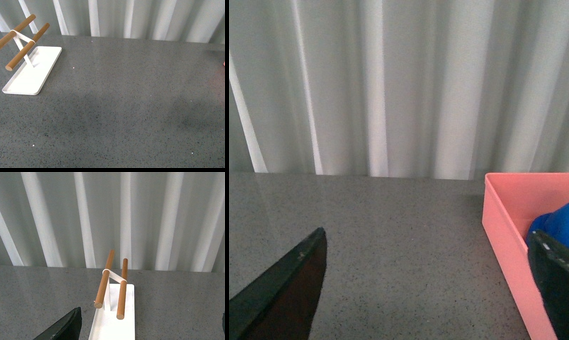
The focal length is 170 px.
[request] how to center the jaws on the tray seen at (113,323)? left or right, up or down, how much
[reply] Move 2.5 inches to the left and 10.2 inches down to align with the tray seen at (113,323).
[request] Tool tip moves 6.5 inches along its heading. Still short of the tray seen at (113,323) afterwards? (yes/no)
[reply] Yes.
